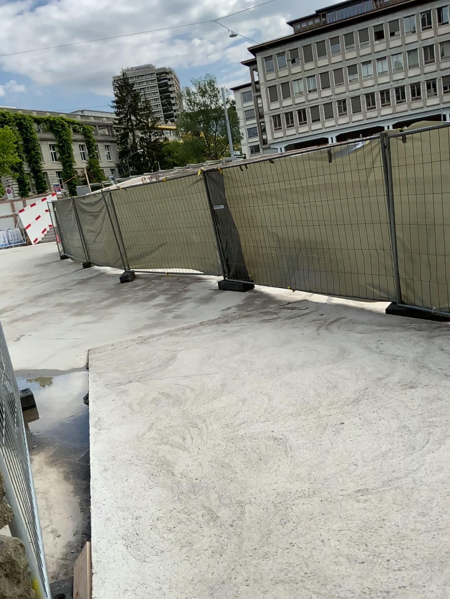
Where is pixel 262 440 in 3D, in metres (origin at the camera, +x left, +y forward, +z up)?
(-0.22, 3.00, -0.86)

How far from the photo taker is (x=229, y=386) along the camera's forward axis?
4.03 meters

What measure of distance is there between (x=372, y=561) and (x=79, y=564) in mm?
1273

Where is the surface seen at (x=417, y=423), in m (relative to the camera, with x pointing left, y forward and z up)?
(-1.11, 2.88, -0.73)

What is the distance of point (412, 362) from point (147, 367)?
2.51 metres

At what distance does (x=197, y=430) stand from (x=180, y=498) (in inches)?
32.0

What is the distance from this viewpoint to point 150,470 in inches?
112

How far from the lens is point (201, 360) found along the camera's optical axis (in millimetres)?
4871

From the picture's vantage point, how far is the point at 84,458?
3613 millimetres

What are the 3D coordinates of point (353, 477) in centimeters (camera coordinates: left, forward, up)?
(-63, 244, -88)

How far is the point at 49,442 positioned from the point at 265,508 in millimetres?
2237

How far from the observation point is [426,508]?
2.12 meters

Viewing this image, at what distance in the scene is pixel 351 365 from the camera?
158 inches

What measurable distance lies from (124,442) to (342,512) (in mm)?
1617

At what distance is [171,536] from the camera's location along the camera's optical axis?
2.20 m

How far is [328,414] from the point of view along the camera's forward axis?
320cm

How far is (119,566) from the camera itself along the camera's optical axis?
2.06 metres
